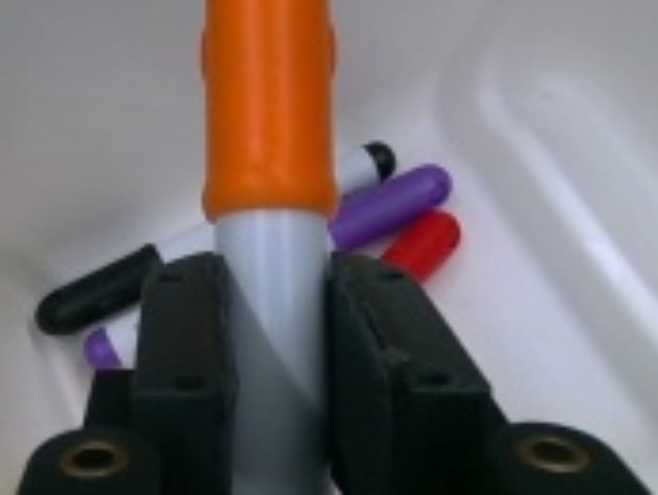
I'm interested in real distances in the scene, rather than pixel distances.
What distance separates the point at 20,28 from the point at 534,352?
0.185m

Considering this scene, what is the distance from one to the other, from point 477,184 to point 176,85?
0.391 feet

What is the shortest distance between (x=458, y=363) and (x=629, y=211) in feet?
0.757

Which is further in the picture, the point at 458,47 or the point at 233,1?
the point at 458,47

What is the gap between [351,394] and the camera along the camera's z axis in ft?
0.290

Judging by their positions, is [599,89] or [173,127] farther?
[599,89]

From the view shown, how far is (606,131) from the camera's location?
29.7 cm

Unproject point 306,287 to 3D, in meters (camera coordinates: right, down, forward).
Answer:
(-0.003, 0.005, 0.097)

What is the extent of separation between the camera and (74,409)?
0.260 meters

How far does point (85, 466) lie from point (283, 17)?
62 millimetres

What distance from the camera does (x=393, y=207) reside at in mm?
278

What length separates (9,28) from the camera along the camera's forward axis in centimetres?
18.3

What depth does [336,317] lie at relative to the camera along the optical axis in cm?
9.5

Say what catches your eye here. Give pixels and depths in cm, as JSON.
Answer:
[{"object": "orange-capped marker", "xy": [271, 74], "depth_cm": 10.2}, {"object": "bin", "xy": [614, 188], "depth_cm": 29.5}]

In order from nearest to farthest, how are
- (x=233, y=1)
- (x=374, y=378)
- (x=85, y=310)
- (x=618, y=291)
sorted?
1. (x=374, y=378)
2. (x=233, y=1)
3. (x=85, y=310)
4. (x=618, y=291)

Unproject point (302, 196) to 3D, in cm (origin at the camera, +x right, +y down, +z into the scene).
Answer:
(-0.3, -0.6, 9.9)

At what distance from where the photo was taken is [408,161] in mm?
303

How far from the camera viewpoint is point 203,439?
71 mm
